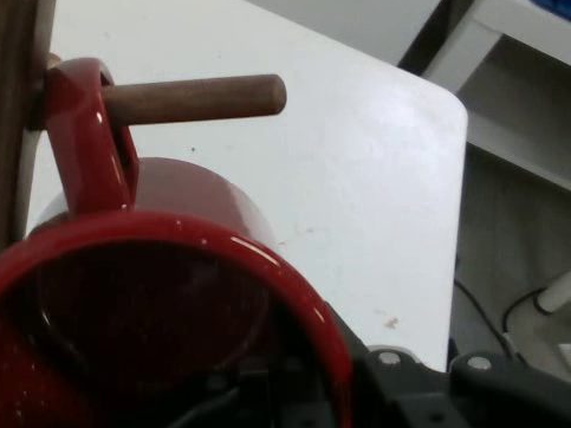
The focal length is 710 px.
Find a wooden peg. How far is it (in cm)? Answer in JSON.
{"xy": [189, 97], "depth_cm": 15.6}
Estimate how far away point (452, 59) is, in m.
1.036
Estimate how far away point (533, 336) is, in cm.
120.6
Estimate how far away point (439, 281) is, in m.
0.532
